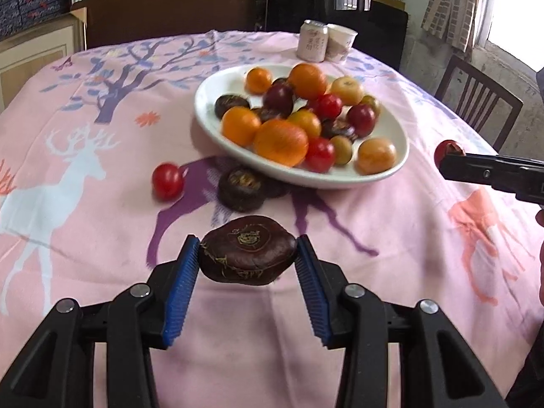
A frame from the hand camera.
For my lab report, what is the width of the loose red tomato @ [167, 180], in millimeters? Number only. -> 27
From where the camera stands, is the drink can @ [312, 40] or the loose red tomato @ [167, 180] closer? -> loose red tomato
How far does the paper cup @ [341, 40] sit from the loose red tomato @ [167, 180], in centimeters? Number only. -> 51.3
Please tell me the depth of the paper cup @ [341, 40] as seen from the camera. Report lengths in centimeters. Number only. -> 49.7
